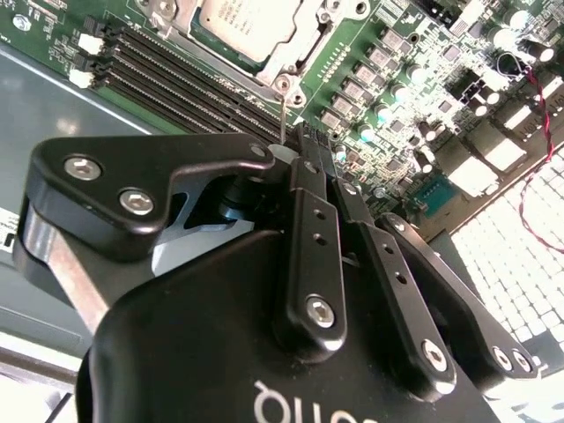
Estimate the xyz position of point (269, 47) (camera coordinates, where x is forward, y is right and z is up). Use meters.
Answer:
(0.183, -0.006, 0.086)

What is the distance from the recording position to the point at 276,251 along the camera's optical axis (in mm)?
90

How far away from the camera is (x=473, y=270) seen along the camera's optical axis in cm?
18.7

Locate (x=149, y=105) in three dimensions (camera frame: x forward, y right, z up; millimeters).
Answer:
(210, -79, 63)

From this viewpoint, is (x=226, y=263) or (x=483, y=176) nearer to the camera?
(x=226, y=263)

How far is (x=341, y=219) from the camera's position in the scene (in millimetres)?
116

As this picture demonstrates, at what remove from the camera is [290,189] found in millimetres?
110

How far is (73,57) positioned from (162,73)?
0.05 meters

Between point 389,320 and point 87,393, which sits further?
point 389,320

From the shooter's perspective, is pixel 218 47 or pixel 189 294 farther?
pixel 218 47

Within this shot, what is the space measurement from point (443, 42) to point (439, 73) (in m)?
0.02

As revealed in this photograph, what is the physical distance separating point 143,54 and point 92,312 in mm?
170

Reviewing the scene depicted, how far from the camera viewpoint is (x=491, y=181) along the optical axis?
197 mm

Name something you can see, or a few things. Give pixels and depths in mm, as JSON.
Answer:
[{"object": "thin metal rod", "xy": [283, 110], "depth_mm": 202}]

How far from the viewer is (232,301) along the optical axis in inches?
2.78

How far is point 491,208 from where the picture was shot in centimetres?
19.6

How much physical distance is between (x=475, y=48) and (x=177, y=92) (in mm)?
167

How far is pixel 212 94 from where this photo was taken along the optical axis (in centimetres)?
20.5
